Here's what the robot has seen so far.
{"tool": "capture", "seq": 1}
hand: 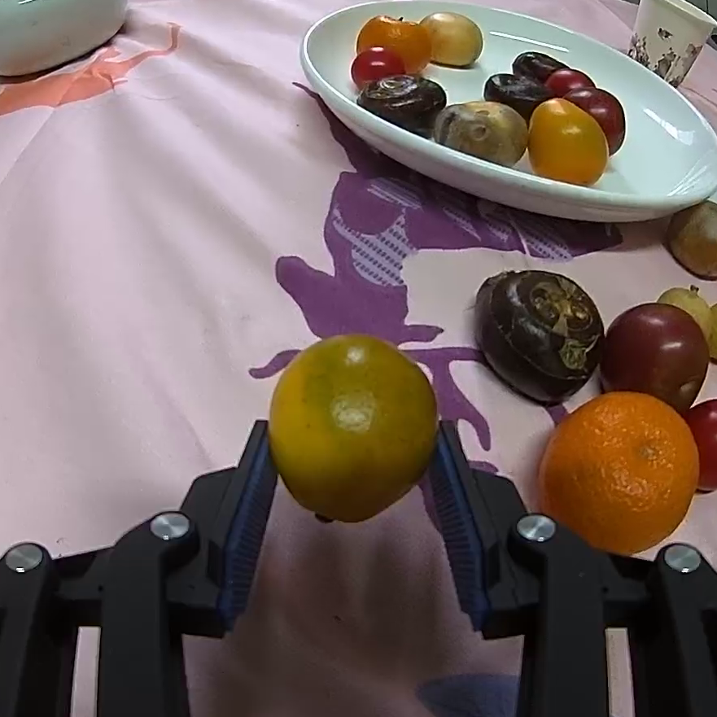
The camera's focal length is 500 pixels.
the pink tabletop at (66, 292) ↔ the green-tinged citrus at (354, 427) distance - 13.1 centimeters.
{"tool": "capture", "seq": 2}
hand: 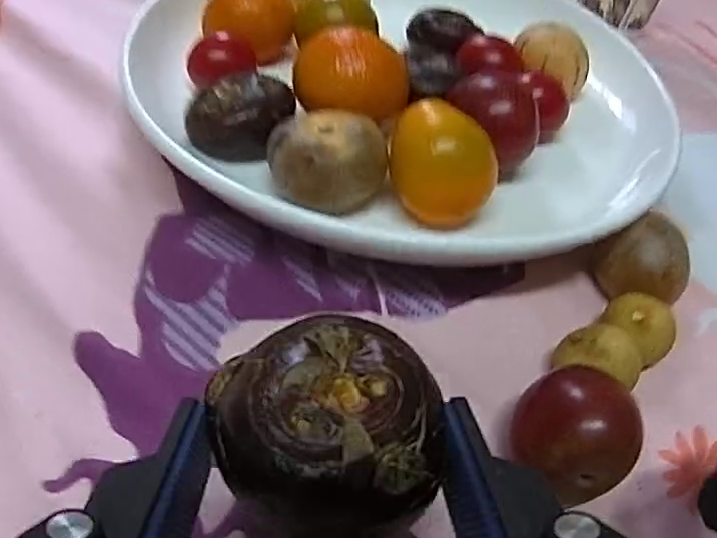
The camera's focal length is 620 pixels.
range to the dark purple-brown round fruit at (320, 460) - 9.9 centimeters.
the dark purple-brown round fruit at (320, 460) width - 4.3 centimeters.
